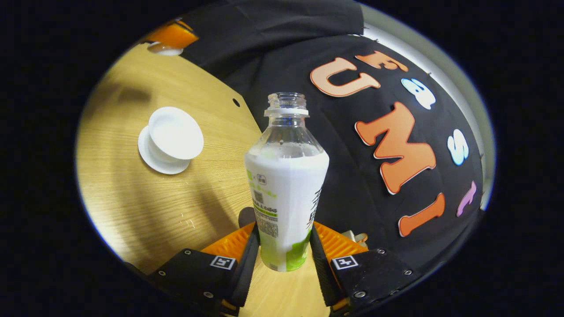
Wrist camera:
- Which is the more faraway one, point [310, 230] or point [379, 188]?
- Point [379, 188]
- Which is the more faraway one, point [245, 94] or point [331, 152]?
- Point [245, 94]
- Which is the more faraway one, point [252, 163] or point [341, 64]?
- Point [341, 64]
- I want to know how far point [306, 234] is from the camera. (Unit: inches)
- About 4.3 inches
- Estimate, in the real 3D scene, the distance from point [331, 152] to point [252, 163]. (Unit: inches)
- About 19.8 inches
